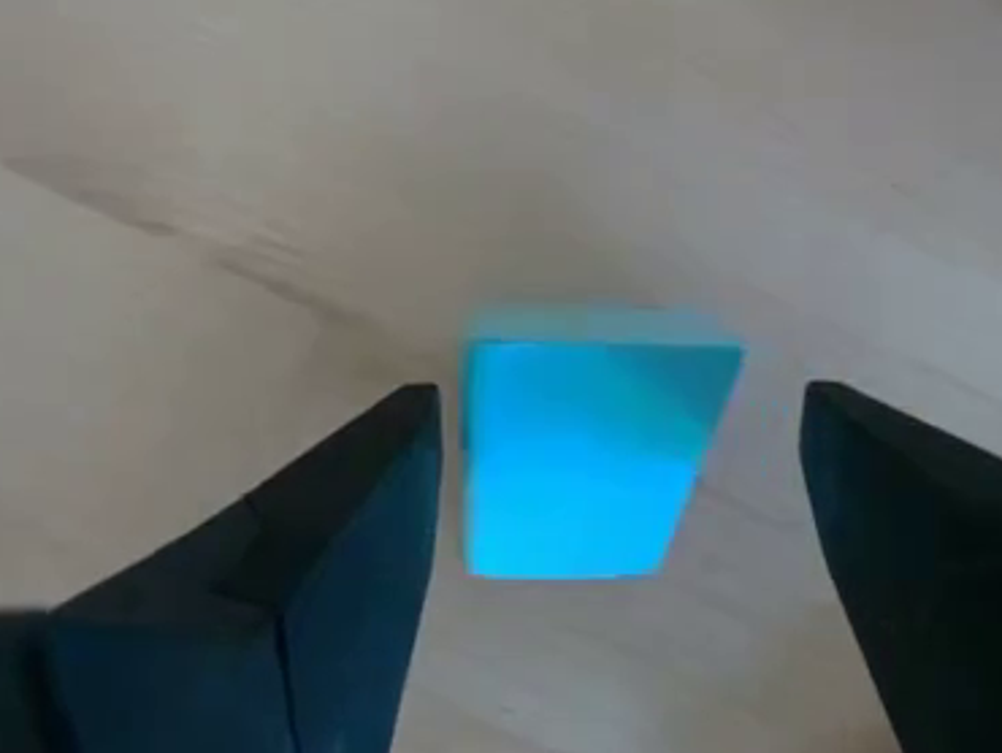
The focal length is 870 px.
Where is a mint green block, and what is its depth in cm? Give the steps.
Location: (594, 450)
Edge pixels: (464, 442), (710, 442)
Size in pixels = 710 − 464 = 246 px
Physical size ≈ 2.9 cm
Depth = focal length × physical size / size in pixels = 870 × 2.9 / 246 = 10.3 cm
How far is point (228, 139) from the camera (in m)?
0.118
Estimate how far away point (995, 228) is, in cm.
12.2
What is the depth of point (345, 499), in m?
0.073
